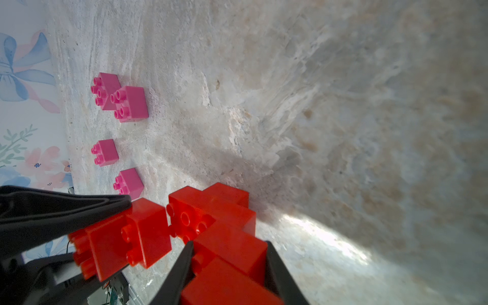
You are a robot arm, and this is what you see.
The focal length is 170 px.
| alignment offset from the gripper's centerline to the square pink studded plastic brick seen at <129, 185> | Left 13.7 cm; down 4.8 cm. |
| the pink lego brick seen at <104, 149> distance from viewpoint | 25.6 cm. |
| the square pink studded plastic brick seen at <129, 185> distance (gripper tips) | 18.6 cm. |
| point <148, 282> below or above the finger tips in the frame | Below. |
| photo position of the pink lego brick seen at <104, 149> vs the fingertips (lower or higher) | Higher. |
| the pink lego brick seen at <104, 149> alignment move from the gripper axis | Left 19.5 cm; down 2.3 cm. |
